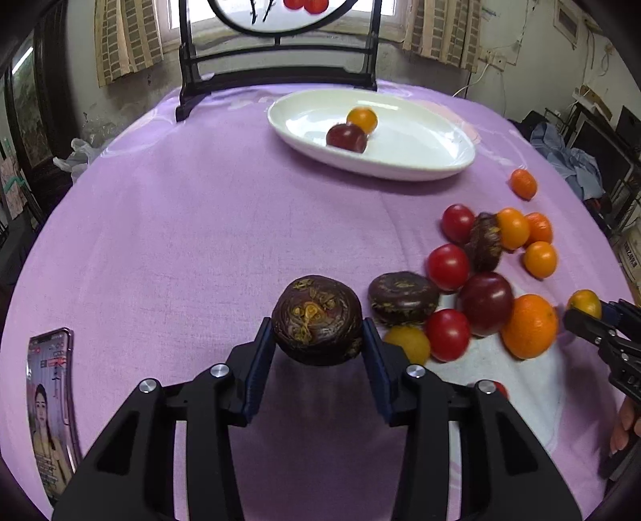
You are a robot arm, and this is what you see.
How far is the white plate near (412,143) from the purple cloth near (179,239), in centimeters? 28.5 centimeters.
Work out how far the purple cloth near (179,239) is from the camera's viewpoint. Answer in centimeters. 16.6 centimeters.
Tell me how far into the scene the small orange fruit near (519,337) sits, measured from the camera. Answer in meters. 0.109 meters.
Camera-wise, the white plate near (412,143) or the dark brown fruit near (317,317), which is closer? The dark brown fruit.
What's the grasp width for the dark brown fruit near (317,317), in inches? 1.6 inches.
